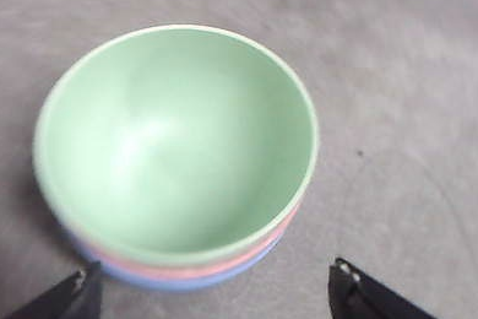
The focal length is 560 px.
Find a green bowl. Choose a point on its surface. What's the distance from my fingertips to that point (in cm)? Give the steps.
Where the fingertips would meet: at (217, 279), depth ≈ 13.3 cm
Green bowl: at (177, 135), depth ≈ 39.2 cm
Ahead = object depth - fingertip depth = 39.2 - 13.3 = 25.9 cm
Right of the fingertips ≈ -2.9 cm
Down from the fingertips ≈ -4.9 cm
Total distance = √(ahead² + right² + down²) = √(25.9² + (-2.9)² + (-4.9)²) = 26.5 cm
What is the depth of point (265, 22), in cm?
51.3
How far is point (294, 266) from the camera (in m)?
0.393
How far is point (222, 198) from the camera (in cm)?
37.1
